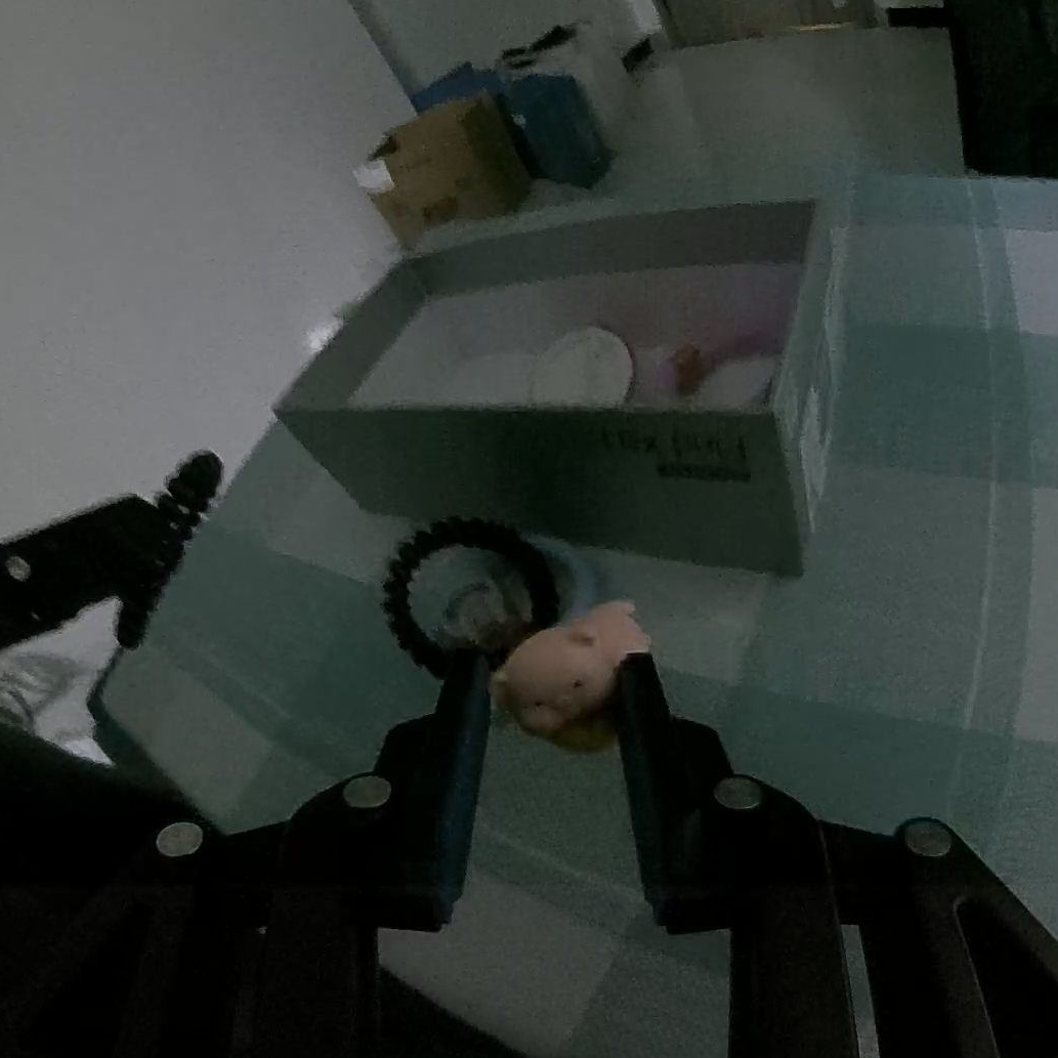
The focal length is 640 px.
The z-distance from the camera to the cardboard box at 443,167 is 38.1 inches.
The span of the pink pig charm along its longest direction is 1.2 inches.
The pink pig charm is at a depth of 4.4 inches.
